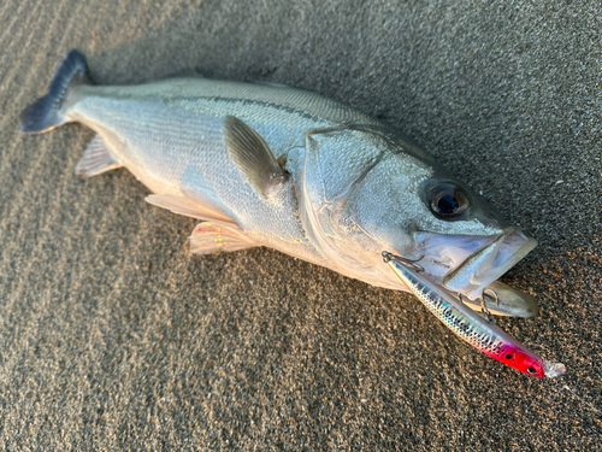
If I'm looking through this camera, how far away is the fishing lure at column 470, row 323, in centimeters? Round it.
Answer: It's 23 centimeters away.
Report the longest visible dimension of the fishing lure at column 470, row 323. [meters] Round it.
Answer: I'd say 0.12 meters.
